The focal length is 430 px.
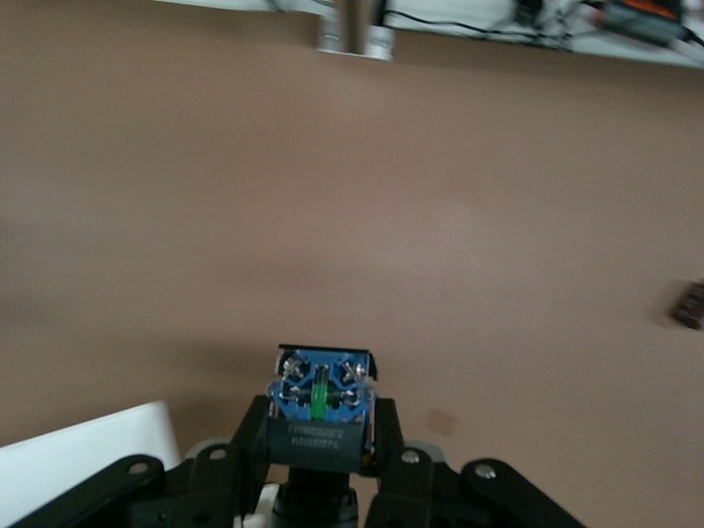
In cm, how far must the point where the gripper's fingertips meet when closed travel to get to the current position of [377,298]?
33.2

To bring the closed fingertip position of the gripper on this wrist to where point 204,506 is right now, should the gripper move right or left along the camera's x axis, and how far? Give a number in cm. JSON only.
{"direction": "left", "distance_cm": 2.2}

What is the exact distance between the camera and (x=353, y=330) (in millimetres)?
490

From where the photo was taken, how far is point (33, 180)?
20.15 inches

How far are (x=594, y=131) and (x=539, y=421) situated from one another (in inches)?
13.64

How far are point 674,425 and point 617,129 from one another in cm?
34.6

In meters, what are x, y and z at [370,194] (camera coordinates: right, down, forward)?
(0.018, -0.084, 0.503)

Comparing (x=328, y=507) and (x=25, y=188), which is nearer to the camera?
(x=328, y=507)

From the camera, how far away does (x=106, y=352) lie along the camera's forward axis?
494 mm

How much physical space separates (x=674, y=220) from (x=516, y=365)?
253 mm

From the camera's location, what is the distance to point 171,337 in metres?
0.493

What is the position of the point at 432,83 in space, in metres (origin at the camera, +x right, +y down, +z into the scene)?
(0.094, -0.221, 0.512)

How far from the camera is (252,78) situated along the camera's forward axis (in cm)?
51.7

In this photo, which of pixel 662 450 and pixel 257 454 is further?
pixel 662 450

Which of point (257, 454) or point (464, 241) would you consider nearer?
point (257, 454)

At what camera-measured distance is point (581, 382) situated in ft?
1.574

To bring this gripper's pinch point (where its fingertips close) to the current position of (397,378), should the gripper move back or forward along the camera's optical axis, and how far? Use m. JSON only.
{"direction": "forward", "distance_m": 0.321}

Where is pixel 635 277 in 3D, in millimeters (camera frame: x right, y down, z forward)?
(324, 14, 488)

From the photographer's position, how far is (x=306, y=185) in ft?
1.657

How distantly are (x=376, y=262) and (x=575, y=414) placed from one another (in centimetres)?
28.3

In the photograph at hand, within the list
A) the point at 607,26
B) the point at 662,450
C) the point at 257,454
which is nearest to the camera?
the point at 257,454

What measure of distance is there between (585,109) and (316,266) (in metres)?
0.373

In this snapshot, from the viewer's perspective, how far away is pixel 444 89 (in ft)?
1.678

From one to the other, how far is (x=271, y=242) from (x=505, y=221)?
275 millimetres

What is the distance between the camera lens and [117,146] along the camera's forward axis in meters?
0.513

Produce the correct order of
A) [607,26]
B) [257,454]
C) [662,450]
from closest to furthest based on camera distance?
[257,454] → [662,450] → [607,26]

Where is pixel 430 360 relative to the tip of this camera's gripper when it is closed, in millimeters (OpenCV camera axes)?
(97, 48, 322)
